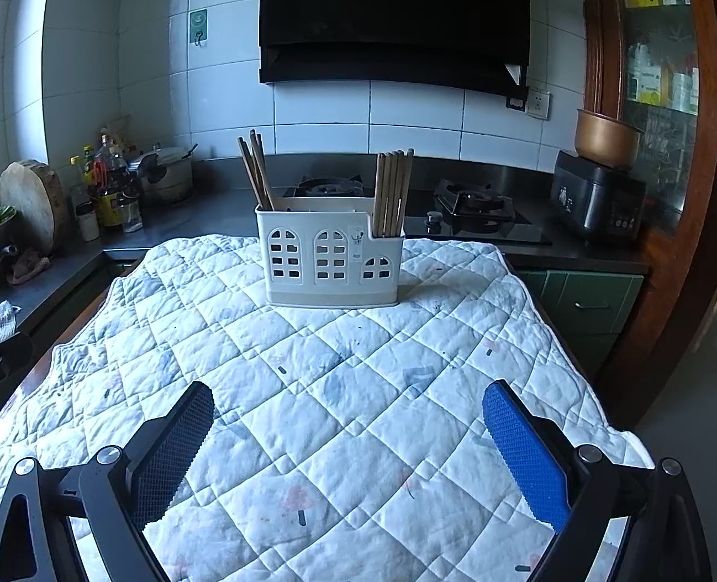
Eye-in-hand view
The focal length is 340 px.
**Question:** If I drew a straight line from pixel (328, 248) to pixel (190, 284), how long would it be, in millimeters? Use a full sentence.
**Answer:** The real-world distance between pixel (328, 248) and pixel (190, 284) is approximately 265 millimetres.

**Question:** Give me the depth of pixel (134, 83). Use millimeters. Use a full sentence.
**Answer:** The distance between the lens and pixel (134, 83) is 922 millimetres.

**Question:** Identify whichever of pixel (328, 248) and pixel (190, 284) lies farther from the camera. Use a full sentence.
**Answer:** Comparing pixel (328, 248) with pixel (190, 284), the object at greater depth is pixel (190, 284).

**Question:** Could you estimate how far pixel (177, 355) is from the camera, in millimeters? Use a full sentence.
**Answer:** The picture puts pixel (177, 355) at a depth of 383 millimetres.

